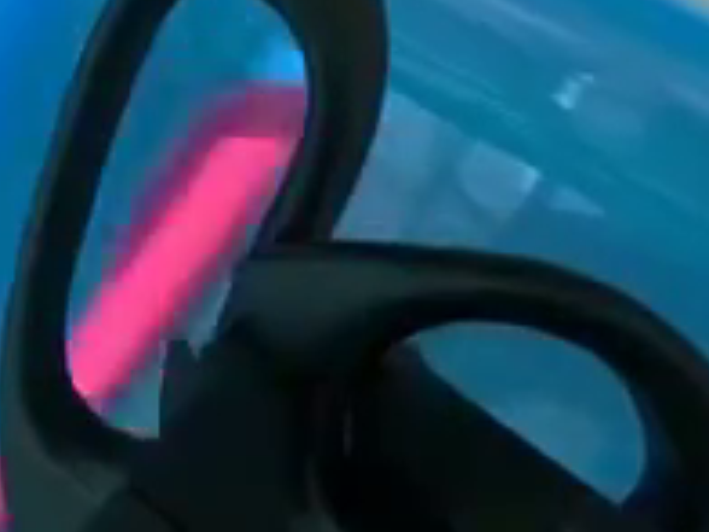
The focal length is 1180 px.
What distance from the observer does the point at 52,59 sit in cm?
19.9

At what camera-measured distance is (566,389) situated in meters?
0.189

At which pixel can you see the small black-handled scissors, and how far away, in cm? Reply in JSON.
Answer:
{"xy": [294, 255], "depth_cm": 10.3}

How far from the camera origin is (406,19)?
0.188 metres

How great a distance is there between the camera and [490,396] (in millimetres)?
192

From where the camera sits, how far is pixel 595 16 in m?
0.181

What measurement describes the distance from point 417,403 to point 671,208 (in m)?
0.101

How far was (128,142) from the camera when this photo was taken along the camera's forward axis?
0.203m

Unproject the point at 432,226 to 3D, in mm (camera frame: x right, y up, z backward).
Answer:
(12, 7, -191)

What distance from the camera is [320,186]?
11.7cm

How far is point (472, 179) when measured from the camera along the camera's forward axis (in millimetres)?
189

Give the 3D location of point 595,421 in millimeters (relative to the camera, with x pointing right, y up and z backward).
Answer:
(36, -23, -189)

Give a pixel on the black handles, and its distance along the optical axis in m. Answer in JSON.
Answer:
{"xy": [276, 360], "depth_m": 0.100}
